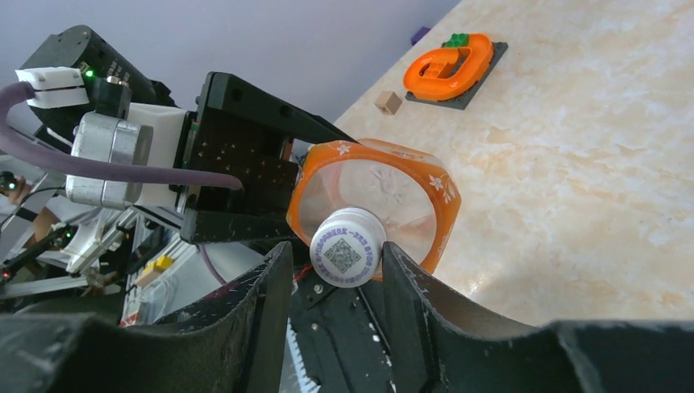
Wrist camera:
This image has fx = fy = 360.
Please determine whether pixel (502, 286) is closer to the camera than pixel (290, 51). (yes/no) yes
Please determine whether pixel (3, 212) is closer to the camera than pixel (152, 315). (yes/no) yes
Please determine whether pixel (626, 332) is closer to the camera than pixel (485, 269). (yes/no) yes
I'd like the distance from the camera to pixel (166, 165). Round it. 21 centimetres
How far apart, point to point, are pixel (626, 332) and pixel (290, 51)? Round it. 74 centimetres
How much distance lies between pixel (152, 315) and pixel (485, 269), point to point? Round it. 73 centimetres
